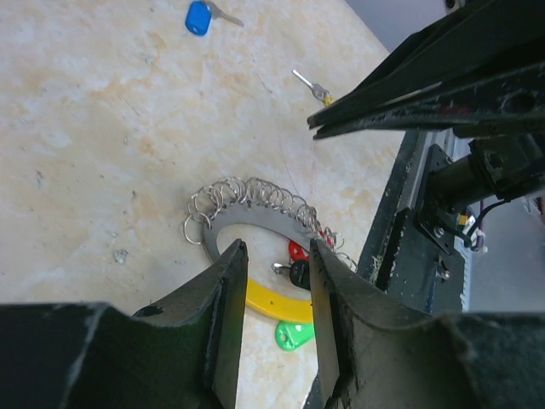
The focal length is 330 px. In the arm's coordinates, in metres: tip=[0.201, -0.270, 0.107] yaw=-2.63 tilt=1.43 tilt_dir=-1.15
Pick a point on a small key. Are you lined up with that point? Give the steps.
Small key: at (218, 13)
Going straight down, the gripper lands at: (200, 297)
Offset right in the picture ≈ -0.024 m, after correcting for the viewing angle (in raw pixels, the point is right of the landing spot)
Offset up in the picture ≈ 0.300 m
Picture right, in the arm's axes = (cos(yaw), sin(yaw)) = (cos(-2.63), sin(-2.63)) = (-0.872, -0.490)
Picture up, in the arm's axes = (-sin(yaw), cos(yaw)) = (0.490, -0.872)
Move = offset right × picture right + offset up × picture up = -0.024 × (-0.872, -0.490) + 0.300 × (0.490, -0.872) = (0.168, -0.250) m
New position = tip + move = (0.201, -0.270) + (0.168, -0.250) = (0.369, -0.520) m
Distance to move = √(0.168² + (-0.250)²) = 0.301 m
Lined up (within 0.02 m)? 0.301 ≥ 0.02, so no
